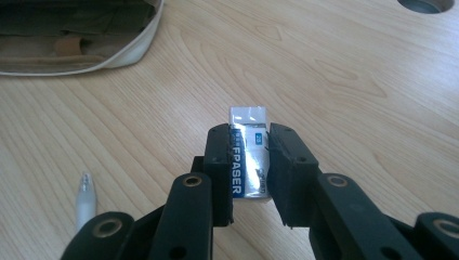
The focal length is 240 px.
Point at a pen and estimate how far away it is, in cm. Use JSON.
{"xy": [87, 200], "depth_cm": 15.2}
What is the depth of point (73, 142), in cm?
18.0
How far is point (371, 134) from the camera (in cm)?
16.3
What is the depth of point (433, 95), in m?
0.174
